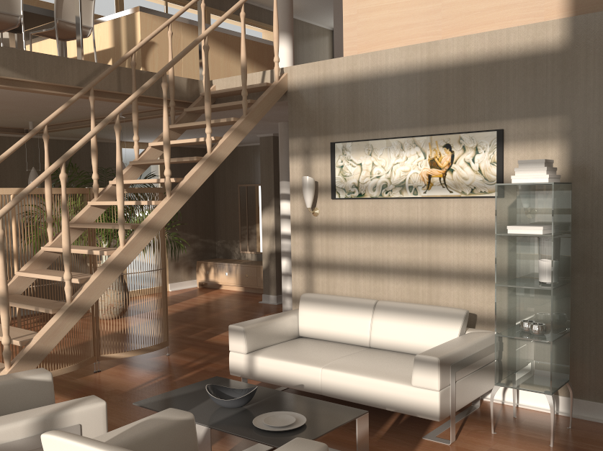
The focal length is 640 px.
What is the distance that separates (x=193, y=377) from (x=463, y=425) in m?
2.37

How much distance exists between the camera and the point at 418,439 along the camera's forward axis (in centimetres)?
397

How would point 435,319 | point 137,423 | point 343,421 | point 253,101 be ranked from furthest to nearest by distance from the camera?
point 253,101 > point 435,319 > point 343,421 > point 137,423

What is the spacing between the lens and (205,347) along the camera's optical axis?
6.54m

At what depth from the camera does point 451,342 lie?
4.09 m

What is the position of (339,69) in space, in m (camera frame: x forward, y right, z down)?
(5.43, 0.32, -1.32)

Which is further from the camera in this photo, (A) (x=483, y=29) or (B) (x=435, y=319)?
(A) (x=483, y=29)

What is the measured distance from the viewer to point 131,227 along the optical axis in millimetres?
4597

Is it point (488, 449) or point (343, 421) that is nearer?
point (343, 421)

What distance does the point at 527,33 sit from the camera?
4.41 m

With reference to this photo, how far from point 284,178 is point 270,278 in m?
2.06

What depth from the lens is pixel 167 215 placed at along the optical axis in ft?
15.6

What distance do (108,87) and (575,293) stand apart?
162 inches

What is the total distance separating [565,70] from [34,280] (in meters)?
4.15

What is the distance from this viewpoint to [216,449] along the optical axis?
3908 mm

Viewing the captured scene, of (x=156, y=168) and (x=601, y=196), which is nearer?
(x=601, y=196)

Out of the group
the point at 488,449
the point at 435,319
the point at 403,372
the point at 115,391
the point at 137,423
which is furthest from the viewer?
the point at 115,391

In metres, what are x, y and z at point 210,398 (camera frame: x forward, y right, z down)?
(3.77, -0.54, 1.02)

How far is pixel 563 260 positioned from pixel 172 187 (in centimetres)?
768

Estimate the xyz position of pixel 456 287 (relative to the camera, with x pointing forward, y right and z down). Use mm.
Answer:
(4839, 1183, 473)

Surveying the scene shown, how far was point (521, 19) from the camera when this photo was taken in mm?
4631

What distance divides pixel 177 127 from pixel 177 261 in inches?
202

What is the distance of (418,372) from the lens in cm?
382
